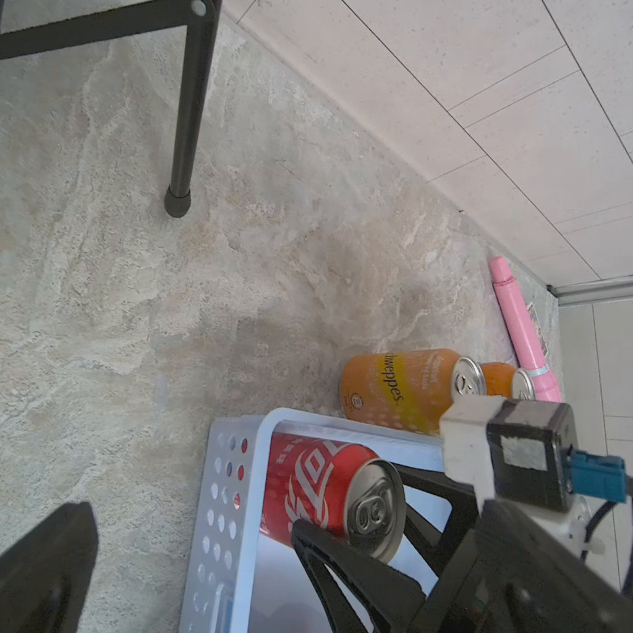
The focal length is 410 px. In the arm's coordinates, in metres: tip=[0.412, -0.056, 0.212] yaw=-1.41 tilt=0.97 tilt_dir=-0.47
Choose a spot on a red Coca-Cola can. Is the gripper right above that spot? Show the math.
Red Coca-Cola can: pixel (332, 484)
Going straight down, the gripper lands at: (66, 448)
Error right in the image: about 0.104 m
Error up in the image: about -0.017 m
Image right, in the arm's axes = (cos(yaw), sin(yaw)) = (cos(-1.41), sin(-1.41)) = (0.160, -0.987)
Image up, in the arm's axes = (-sin(yaw), cos(yaw)) = (0.987, 0.160)
Move = error right * image right + error up * image up = 0.104 * (0.160, -0.987) + (-0.017) * (0.987, 0.160) = (0.000, -0.105) m
Goal = tip + move = (0.412, -0.056) + (0.000, -0.105) = (0.412, -0.161) m
Length of the move = sqrt(0.000^2 + (-0.105)^2) = 0.105 m
Lined up (within 0.02 m)? 0.105 >= 0.02, so no
